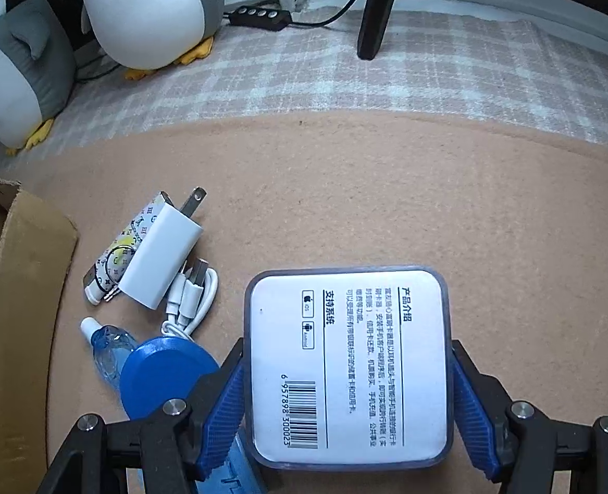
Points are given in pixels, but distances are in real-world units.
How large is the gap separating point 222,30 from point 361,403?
33.2 cm

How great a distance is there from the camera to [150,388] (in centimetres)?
11.6

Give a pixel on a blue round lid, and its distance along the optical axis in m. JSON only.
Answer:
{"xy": [163, 381], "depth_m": 0.120}

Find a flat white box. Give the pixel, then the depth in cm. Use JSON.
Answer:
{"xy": [348, 368], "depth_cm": 9.4}

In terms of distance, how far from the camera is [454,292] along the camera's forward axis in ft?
0.430

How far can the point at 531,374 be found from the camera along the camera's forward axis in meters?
0.109

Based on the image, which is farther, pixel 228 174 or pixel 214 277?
pixel 228 174

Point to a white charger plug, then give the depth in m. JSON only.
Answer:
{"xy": [161, 261], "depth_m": 0.140}

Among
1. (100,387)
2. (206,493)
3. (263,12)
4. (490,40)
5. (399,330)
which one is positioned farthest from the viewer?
(263,12)

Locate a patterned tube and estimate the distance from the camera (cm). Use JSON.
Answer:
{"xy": [125, 247], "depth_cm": 17.1}

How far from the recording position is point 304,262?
0.153m

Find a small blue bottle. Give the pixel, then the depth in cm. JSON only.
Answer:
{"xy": [108, 350], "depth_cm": 15.4}

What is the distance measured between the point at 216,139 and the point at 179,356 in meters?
0.134

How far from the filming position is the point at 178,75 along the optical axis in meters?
0.246

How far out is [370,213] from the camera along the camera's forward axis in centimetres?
15.4

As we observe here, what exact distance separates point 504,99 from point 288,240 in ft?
0.541

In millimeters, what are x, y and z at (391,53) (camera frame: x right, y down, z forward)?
(58, -141, 197)

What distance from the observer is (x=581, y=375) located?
0.330 feet

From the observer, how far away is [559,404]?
10.0 cm

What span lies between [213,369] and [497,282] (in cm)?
13.5

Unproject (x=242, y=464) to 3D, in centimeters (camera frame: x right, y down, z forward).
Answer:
(-3.2, 9.8, 12.1)

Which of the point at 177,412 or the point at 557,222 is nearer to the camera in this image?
the point at 177,412
